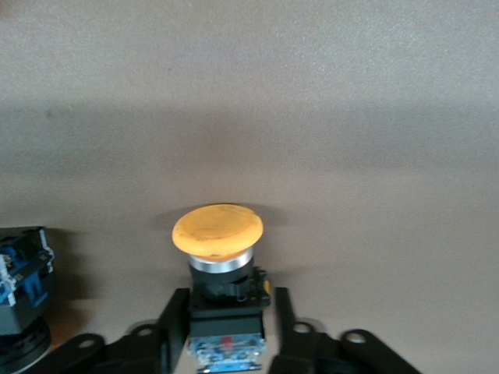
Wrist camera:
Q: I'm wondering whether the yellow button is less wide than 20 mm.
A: no
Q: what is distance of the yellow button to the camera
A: 122 mm
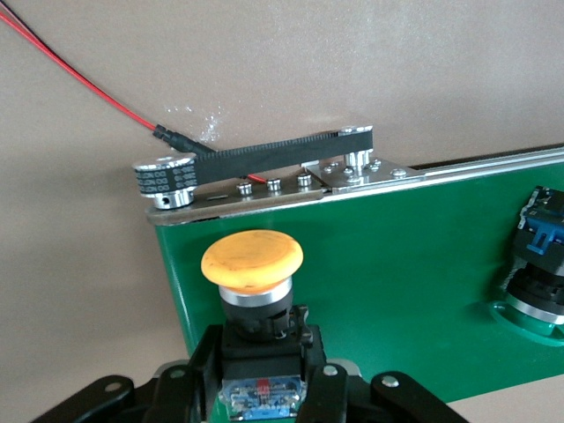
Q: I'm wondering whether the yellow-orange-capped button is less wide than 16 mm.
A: no
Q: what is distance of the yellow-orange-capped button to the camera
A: 125 mm
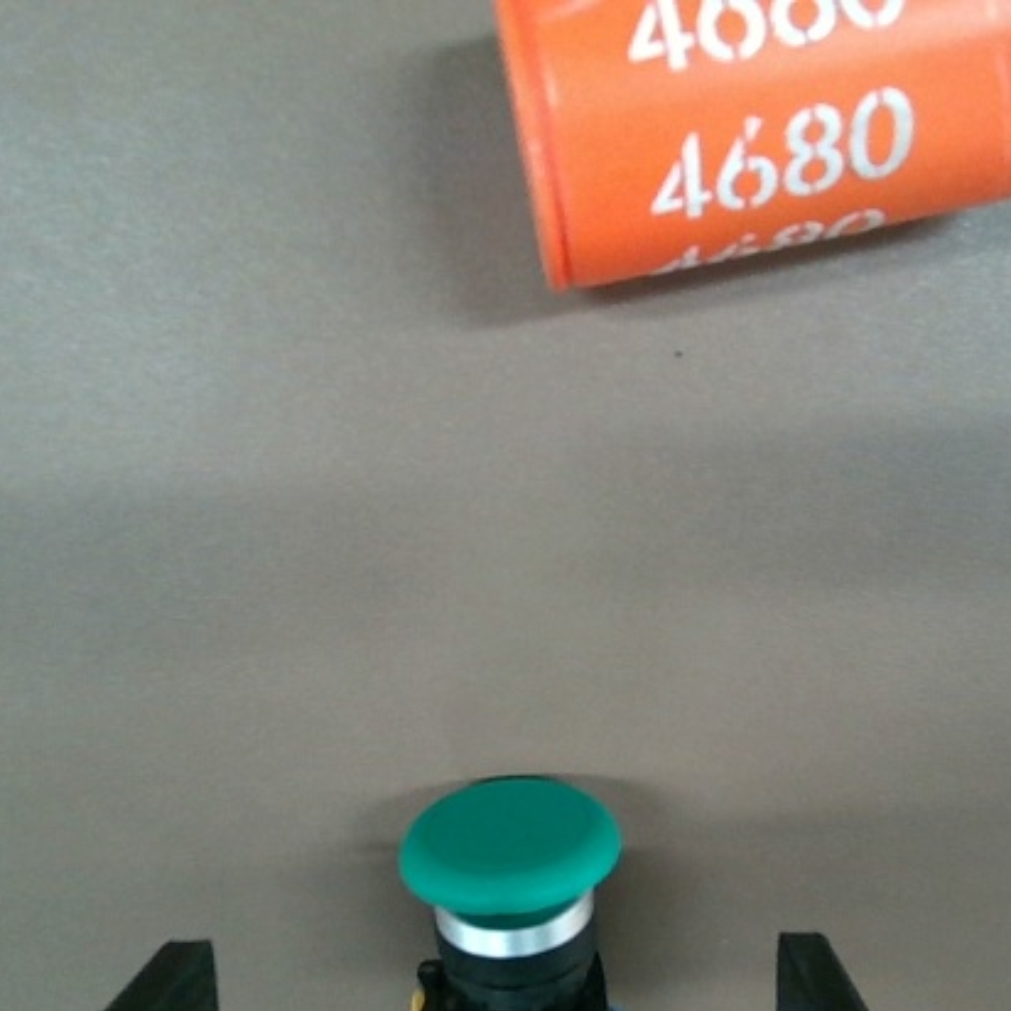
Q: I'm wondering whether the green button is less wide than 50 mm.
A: yes
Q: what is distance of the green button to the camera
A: 166 mm
